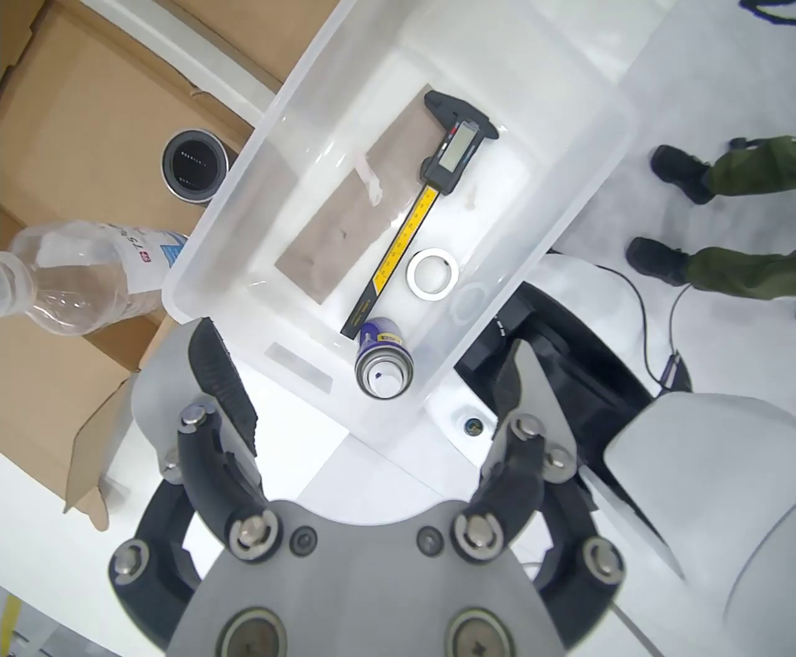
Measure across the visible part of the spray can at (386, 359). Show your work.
Real size ≈ 4.0 cm
Edges: (356, 359), (411, 359)
Size in the image = 411 − 356 = 55 px
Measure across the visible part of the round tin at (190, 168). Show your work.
Real size ≈ 5.0 cm
Edges: (176, 195), (211, 133)
Size in the image = √((211 − 176)² + (195 − 133)²) = 71 px
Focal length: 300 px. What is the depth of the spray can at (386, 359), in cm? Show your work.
Depth = focal length × real size / size in the image = 300 × 4.0 / 55 = 21.8 cm
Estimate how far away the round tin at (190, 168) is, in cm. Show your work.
Depth = focal length × real size / size in the image = 300 × 5.0 / 71 = 21.1 cm
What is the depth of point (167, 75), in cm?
24.6
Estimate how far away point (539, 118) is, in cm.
26.6
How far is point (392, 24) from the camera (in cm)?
22.2
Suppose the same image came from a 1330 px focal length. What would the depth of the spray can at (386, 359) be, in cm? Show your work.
Depth = focal length × real size / size in the image = 1330 × 4.0 / 55 = 96.7 cm
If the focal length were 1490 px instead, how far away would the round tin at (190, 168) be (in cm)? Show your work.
Depth = focal length × real size / size in the image = 1490 × 5.0 / 71 = 104.9 cm
